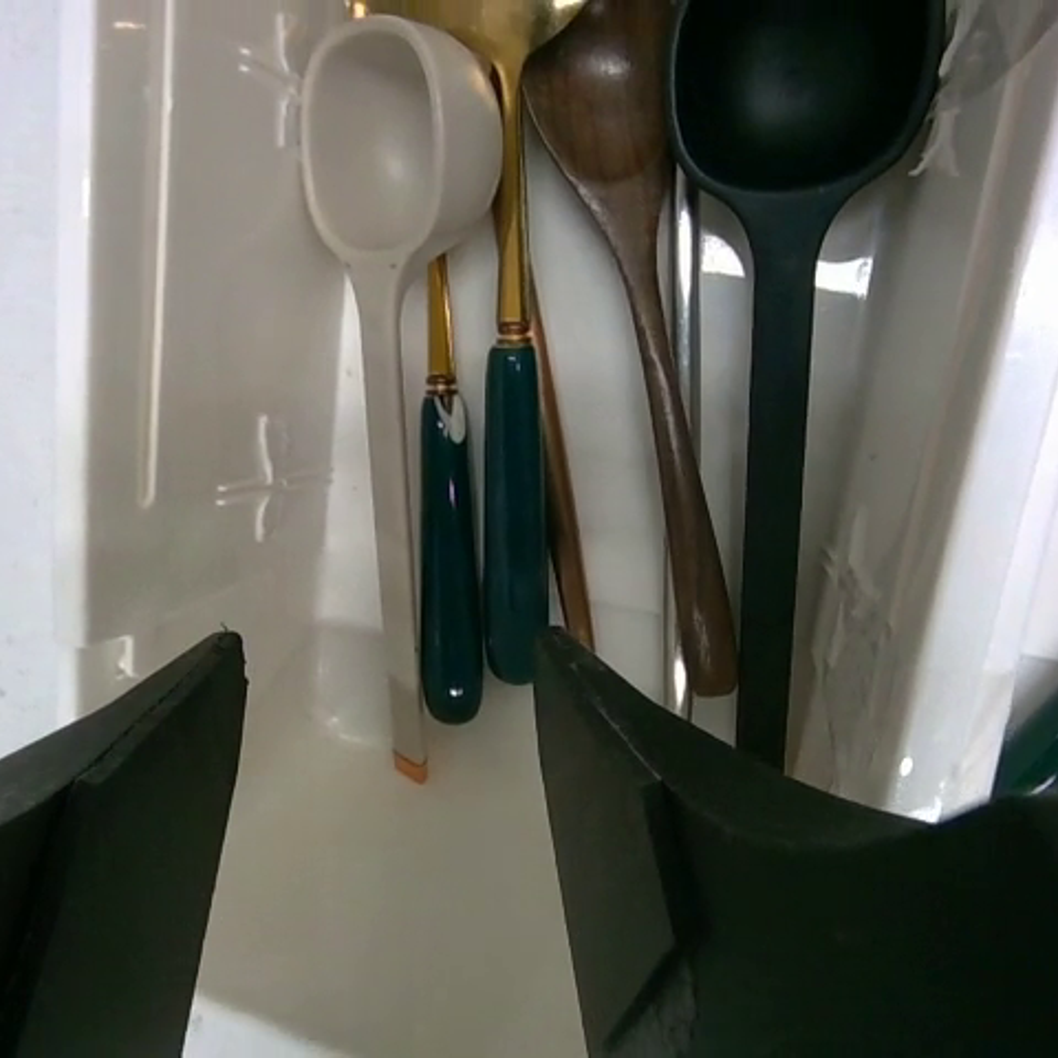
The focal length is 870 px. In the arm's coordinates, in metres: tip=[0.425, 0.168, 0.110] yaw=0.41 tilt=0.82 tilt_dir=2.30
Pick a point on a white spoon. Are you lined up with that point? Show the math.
White spoon: at (393, 265)
Spot straight below the gripper: (480, 588)
Error right in the image ≈ -0.012 m
Error up in the image ≈ 0.071 m
Image right, in the arm's axes = (cos(yaw), sin(yaw)) = (cos(0.41), sin(0.41)) = (0.917, 0.399)
Image up, in the arm's axes = (-sin(yaw), cos(yaw)) = (-0.399, 0.917)
Move = error right × image right + error up × image up = -0.012 × (0.917, 0.399) + 0.071 × (-0.399, 0.917) = (-0.039, 0.060) m
New position = tip + move = (0.425, 0.168) + (-0.039, 0.060) = (0.386, 0.228) m
Length of the move = √((-0.039)² + 0.060²) = 0.072 m
Lined up (within 0.02 m)? 0.072 ≥ 0.02, so no
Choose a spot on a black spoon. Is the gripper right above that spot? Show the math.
Black spoon: at (790, 133)
Spot straight below the gripper: (480, 588)
Error right in the image ≈ 0.064 m
Error up in the image ≈ 0.090 m
Image right, in the arm's axes = (cos(yaw), sin(yaw)) = (cos(0.41), sin(0.41)) = (0.917, 0.399)
Image up, in the arm's axes = (-sin(yaw), cos(yaw)) = (-0.399, 0.917)
Move = error right × image right + error up × image up = 0.064 × (0.917, 0.399) + 0.090 × (-0.399, 0.917) = (0.023, 0.108) m
New position = tip + move = (0.425, 0.168) + (0.023, 0.108) = (0.448, 0.276) m
Length of the move = √(0.023² + 0.108²) = 0.110 m
Lined up (within 0.02 m)? 0.110 ≥ 0.02, so no
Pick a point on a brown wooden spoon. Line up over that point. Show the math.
Brown wooden spoon: at (635, 265)
Spot straight below the gripper: (480, 588)
Error right in the image ≈ 0.036 m
Error up in the image ≈ 0.070 m
Image right, in the arm's axes = (cos(yaw), sin(yaw)) = (cos(0.41), sin(0.41)) = (0.917, 0.399)
Image up, in the arm's axes = (-sin(yaw), cos(yaw)) = (-0.399, 0.917)
Move = error right × image right + error up × image up = 0.036 × (0.917, 0.399) + 0.070 × (-0.399, 0.917) = (0.005, 0.079) m
New position = tip + move = (0.425, 0.168) + (0.005, 0.079) = (0.430, 0.247) m
Length of the move = √(0.005² + 0.079²) = 0.079 m
Lined up to begin with (within 0.02 m)? 0.079 ≥ 0.02, so no
